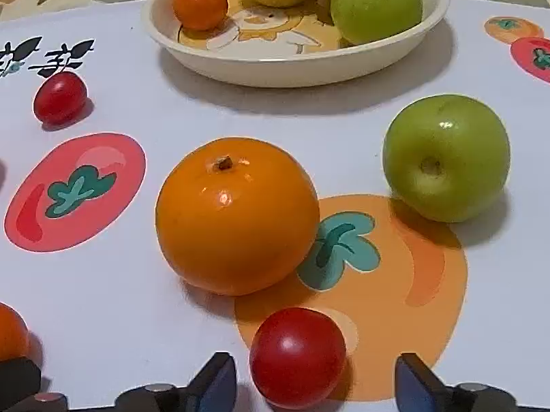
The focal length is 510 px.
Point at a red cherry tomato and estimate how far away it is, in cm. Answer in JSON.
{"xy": [298, 349], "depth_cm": 13.6}
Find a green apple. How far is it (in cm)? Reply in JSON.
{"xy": [446, 146], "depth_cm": 18.5}
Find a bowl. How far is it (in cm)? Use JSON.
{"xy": [256, 41], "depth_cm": 30.7}
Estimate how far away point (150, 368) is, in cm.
17.8
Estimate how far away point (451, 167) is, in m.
0.186
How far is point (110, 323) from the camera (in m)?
0.191
